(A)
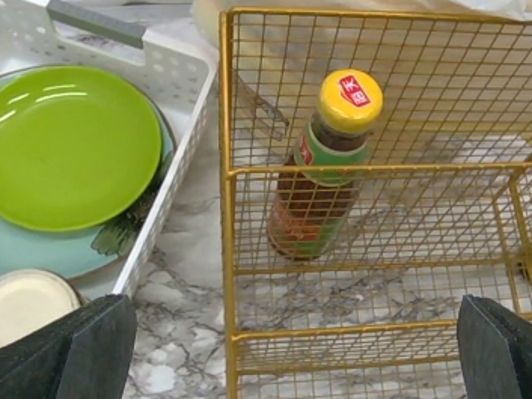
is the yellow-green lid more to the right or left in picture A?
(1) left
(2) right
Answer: 2
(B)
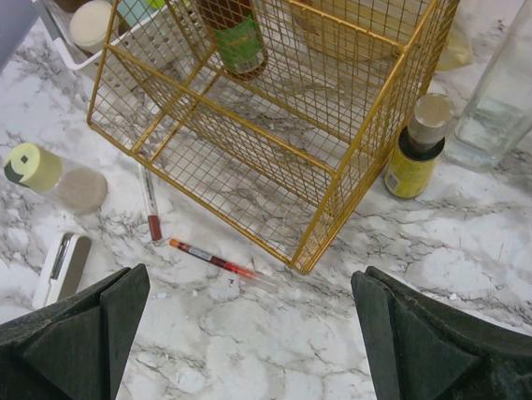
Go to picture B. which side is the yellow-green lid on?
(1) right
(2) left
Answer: 2
